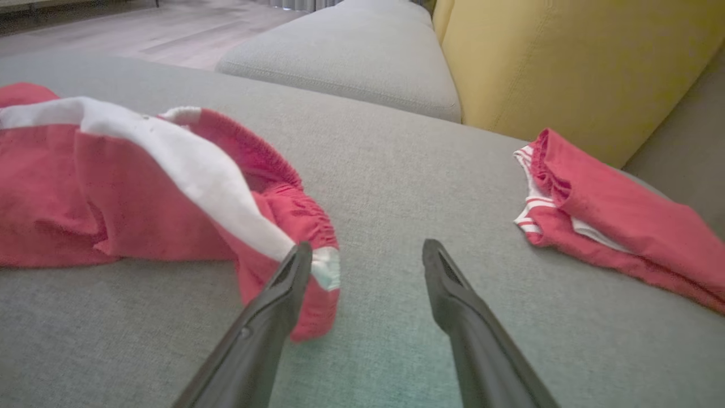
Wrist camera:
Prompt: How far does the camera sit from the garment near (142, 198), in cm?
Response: 13.4 cm

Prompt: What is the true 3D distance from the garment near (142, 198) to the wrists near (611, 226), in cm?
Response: 31.1 cm

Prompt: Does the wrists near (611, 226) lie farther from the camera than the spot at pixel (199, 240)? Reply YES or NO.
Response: YES

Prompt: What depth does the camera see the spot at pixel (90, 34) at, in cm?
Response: 160.2 cm

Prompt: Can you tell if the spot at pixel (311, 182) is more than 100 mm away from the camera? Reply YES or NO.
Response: YES

